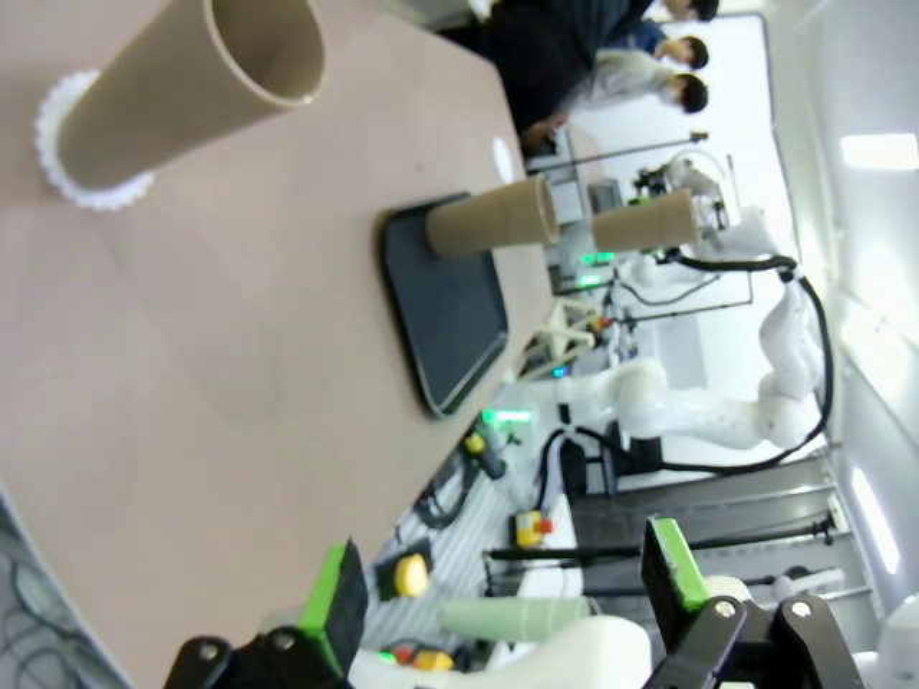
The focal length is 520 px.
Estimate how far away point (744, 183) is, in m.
3.464
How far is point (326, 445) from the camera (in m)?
0.448
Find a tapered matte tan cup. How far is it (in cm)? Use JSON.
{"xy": [514, 214], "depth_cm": 60.7}
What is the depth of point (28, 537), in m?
0.198
